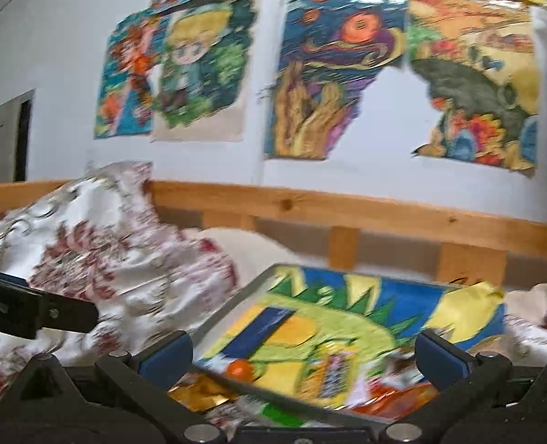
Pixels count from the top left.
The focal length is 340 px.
The camera is separated from the spot at (277, 302) by 50 cm.
The range from the camera to the spot at (71, 200) is 53 cm.
From the camera's viewpoint, the closer of the spot at (243, 205) and the spot at (369, 415) is the spot at (369, 415).
The real-world distance between the spot at (369, 415) and the spot at (277, 302) is approximately 26 cm.
The distance between the camera and the spot at (252, 289) comes out to 51 cm.
From the spot at (71, 200) to the spot at (530, 178) it is 81 cm.
